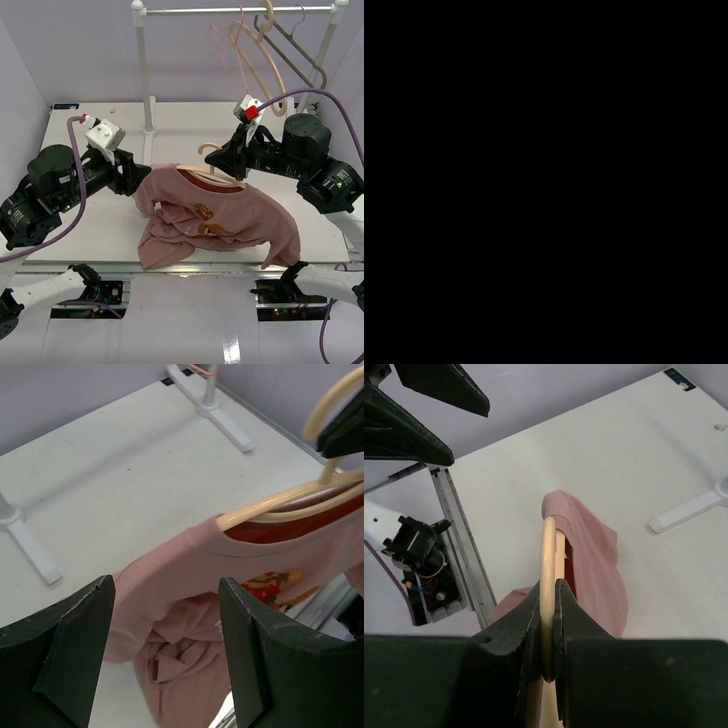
**Question:** ok so the spot at pixel (432, 587) and the spot at pixel (442, 472), which one is further away from the camera in this shot
Format: JSON
**Answer:** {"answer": "spot at pixel (442, 472)"}

**Question:** Can you tell how far the spot at pixel (370, 457) is from the camera (cm)? A rough figure will do. Format: JSON
**Answer:** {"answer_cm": 21}

**Question:** For this photo, is the spot at pixel (412, 381) or the spot at pixel (632, 544) closer to the camera? Format: JSON
**Answer:** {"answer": "spot at pixel (412, 381)"}

**Question:** The spot at pixel (625, 412) further away than the spot at pixel (695, 626)? Format: JSON
**Answer:** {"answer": true}

**Question:** How distant is the spot at pixel (632, 544) from the spot at pixel (625, 412) (cm)? A rough figure will do. Format: JSON
**Answer:** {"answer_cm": 40}

